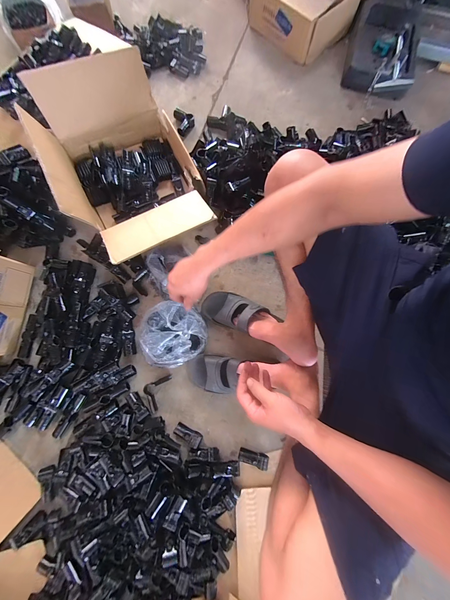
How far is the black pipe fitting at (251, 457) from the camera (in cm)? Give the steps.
Edge pixels: (238, 454), (268, 463)
Actual size ≈ 8.7 cm
Apparent size = √((268 - 238)² + (463 - 454)²) = 31 px
Focal length ≈ 230 px
Distance from the camera = focal length · actual size / apparent size = 230 · 8.7 / 31 = 64.5 cm
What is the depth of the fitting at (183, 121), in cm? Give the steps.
Edge pixels: (177, 107), (185, 138)
Actual size ≈ 12.1 cm
Apparent size = √((185 - 177)² + (138 - 107)²) = 32 px
Distance from the camera = focal length · actual size / apparent size = 230 · 12.1 / 32 = 87.0 cm
